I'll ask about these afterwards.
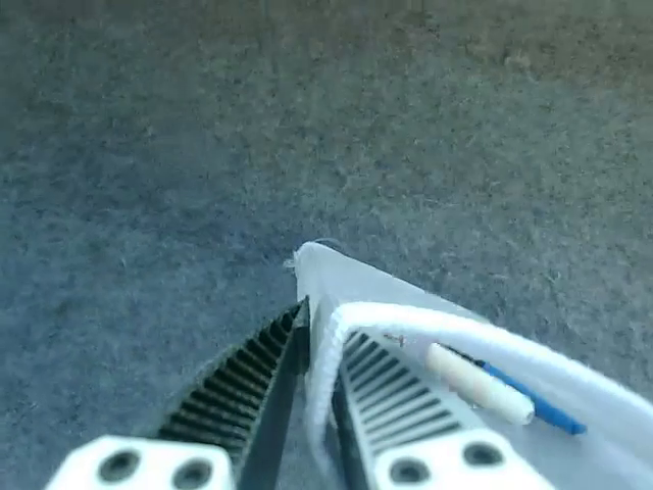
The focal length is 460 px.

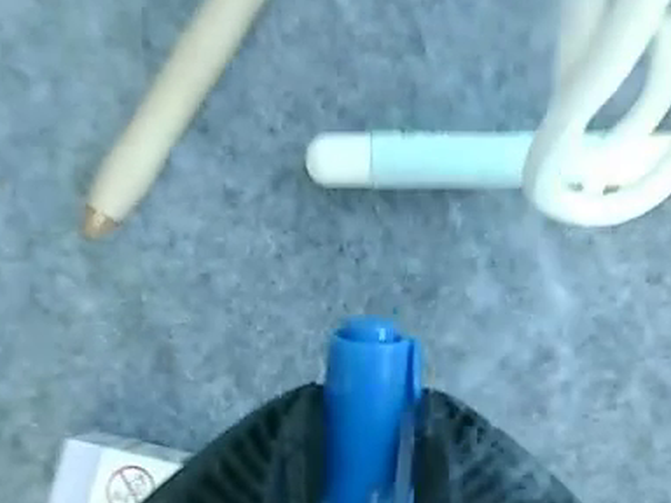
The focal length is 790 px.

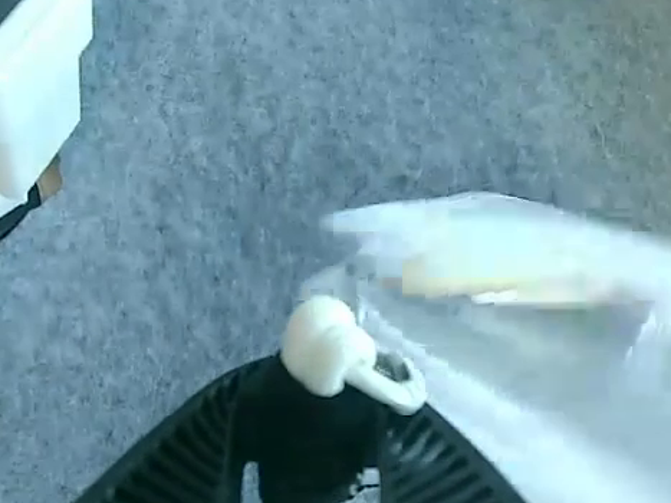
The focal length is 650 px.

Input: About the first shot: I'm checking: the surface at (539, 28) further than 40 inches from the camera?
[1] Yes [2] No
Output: [2]
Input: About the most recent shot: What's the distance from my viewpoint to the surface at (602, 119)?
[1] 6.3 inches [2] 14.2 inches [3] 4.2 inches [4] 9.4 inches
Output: [2]
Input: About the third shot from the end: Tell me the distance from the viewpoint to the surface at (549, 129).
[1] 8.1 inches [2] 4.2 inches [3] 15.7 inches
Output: [3]
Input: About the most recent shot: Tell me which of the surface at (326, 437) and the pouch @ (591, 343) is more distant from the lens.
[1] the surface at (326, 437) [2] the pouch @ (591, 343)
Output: [2]
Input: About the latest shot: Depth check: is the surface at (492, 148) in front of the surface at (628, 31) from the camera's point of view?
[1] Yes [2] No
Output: [1]
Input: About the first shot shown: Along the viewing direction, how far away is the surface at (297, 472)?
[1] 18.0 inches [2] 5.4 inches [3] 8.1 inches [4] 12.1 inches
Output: [4]
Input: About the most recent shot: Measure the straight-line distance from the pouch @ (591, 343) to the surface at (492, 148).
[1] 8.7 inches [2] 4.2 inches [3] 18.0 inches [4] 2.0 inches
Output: [2]
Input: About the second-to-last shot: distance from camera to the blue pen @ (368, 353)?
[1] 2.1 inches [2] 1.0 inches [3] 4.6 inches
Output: [3]
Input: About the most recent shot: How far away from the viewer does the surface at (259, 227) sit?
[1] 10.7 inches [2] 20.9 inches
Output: [1]
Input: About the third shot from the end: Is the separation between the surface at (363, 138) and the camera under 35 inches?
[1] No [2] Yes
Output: [2]
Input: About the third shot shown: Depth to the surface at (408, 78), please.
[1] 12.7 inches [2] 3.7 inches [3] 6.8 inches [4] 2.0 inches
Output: [1]
